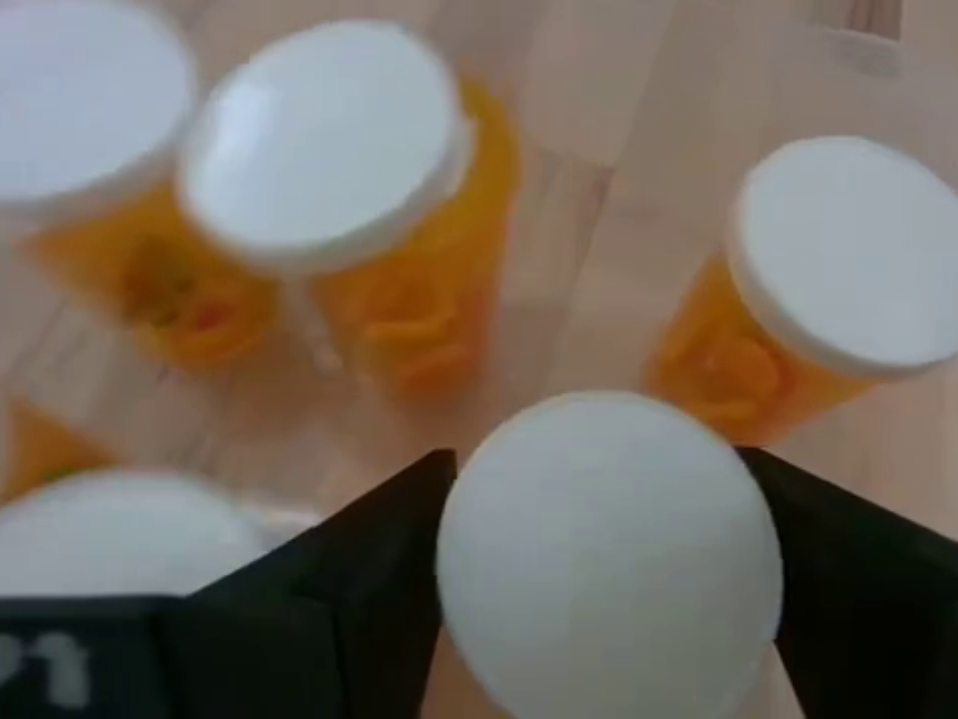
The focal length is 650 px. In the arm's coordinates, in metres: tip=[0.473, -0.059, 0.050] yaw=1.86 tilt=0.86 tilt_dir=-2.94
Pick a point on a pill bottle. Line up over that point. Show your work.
Pill bottle: pixel (611, 580)
Going straight down, the gripper lands at: (601, 479)
Gap right in the image ≈ -0.004 m
Gap up in the image ≈ -0.021 m
Image right, in the arm's axes = (cos(yaw), sin(yaw)) = (cos(1.86), sin(1.86)) = (-0.285, 0.958)
Image up, in the arm's axes = (-sin(yaw), cos(yaw)) = (-0.958, -0.285)
Move = gap right · image right + gap up · image up = -0.004 · (-0.285, 0.958) + (-0.021) · (-0.958, -0.285) = (0.021, 0.002) m
Goal = tip + move = (0.473, -0.059) + (0.021, 0.002) = (0.494, -0.057) m
Distance to move = √(0.021² + 0.002²) = 0.021 m
Lined up already (within 0.02 m)? 0.021 ≥ 0.02, so no
